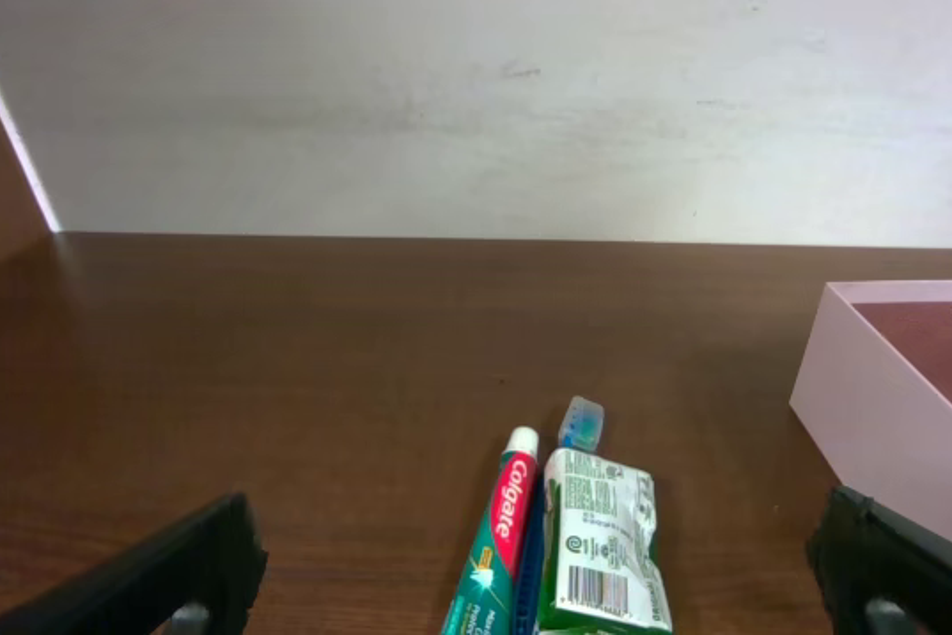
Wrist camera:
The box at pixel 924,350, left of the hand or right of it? Right
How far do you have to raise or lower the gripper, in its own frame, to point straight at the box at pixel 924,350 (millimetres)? 109 millimeters down
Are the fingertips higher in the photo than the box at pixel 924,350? No
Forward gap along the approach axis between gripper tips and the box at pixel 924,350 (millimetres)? 251 millimeters
